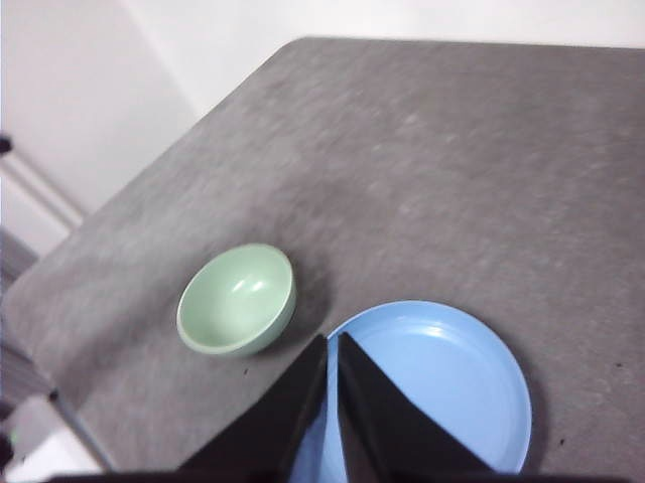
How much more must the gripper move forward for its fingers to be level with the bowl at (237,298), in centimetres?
37.5
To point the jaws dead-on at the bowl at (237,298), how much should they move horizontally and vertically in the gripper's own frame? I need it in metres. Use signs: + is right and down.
(-0.111, 0.188)
